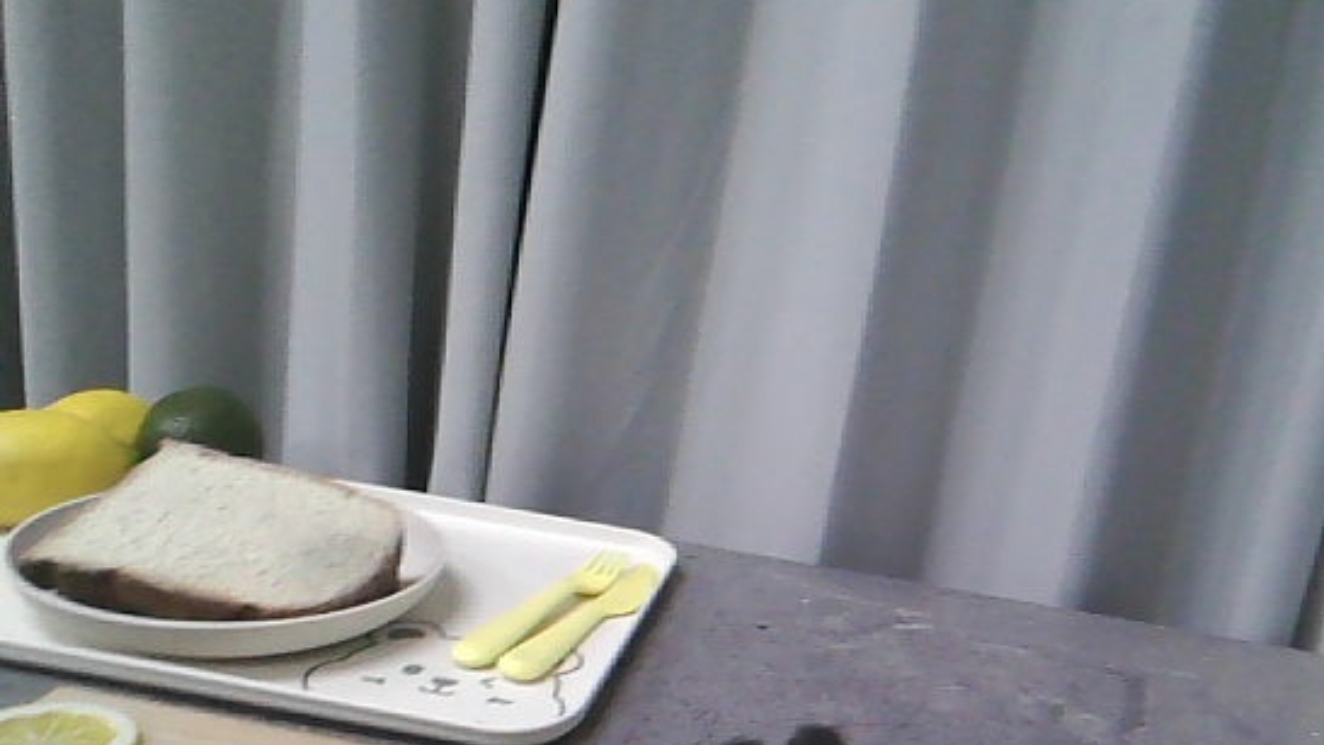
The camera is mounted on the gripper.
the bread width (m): 0.141
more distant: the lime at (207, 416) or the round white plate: lime
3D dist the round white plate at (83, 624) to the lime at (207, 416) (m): 0.202
